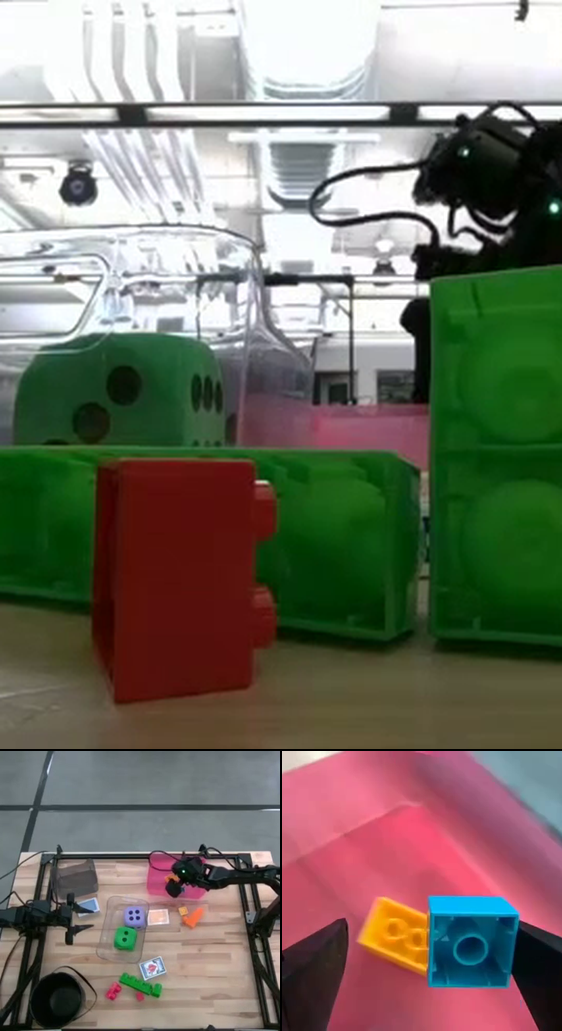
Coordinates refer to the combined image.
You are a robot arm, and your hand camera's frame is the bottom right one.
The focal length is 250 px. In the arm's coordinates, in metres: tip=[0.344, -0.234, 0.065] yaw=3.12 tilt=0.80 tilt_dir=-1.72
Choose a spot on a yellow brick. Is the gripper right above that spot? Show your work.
Yellow brick: pixel (395, 935)
Going straight down, the gripper lands at: (430, 931)
Offset right in the image ≈ -0.011 m
Offset up in the image ≈ 0.011 m
Image right, in the arm's axes = (cos(yaw), sin(yaw)) = (cos(3.12), sin(3.12)) = (-1.000, 0.022)
Image up, in the arm's axes = (-sin(yaw), cos(yaw)) = (-0.022, -1.000)
Move = offset right · image right + offset up · image up = -0.011 · (-1.000, 0.022) + 0.011 · (-0.022, -1.000) = (0.011, -0.011) m
New position = tip + move = (0.344, -0.234) + (0.011, -0.011) = (0.355, -0.245) m
Length of the move = √(0.011² + (-0.011)²) = 0.016 m
Lined up (within 0.02 m)? 0.016 < 0.02, so yes
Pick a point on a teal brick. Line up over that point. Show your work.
Teal brick: pixel (473, 940)
Going straight down, the gripper lands at: (430, 931)
Offset right in the image ≈ 0.014 m
Offset up in the image ≈ -0.007 m
Image right, in the arm's axes = (cos(yaw), sin(yaw)) = (cos(3.12), sin(3.12)) = (-1.000, 0.022)
Image up, in the arm's axes = (-sin(yaw), cos(yaw)) = (-0.022, -1.000)
Move = offset right · image right + offset up · image up = 0.014 · (-1.000, 0.022) + (-0.007) · (-0.022, -1.000) = (-0.014, 0.007) m
New position = tip + move = (0.344, -0.234) + (-0.014, 0.007) = (0.330, -0.227) m
Length of the move = √((-0.014)² + 0.007²) = 0.016 m
Already lined up (within 0.02 m)? 0.016 < 0.02, so yes
